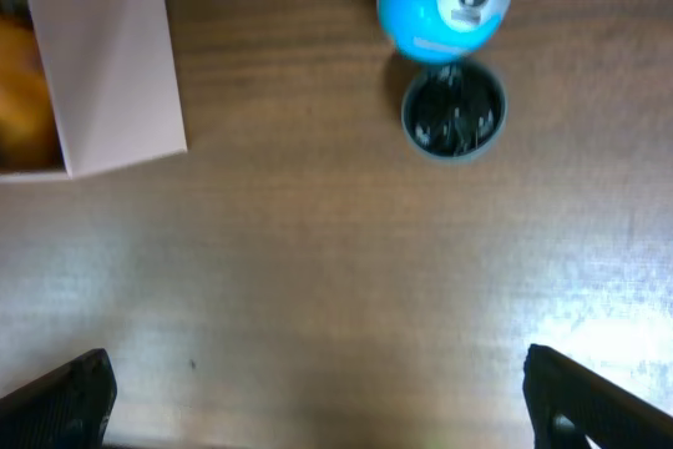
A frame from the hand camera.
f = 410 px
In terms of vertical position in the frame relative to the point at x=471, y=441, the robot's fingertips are further up.
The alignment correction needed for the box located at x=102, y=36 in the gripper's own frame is 10.4 cm left and 7.3 cm up.
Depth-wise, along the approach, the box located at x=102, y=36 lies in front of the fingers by 15.0 cm.
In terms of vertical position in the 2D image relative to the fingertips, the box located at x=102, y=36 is further up.
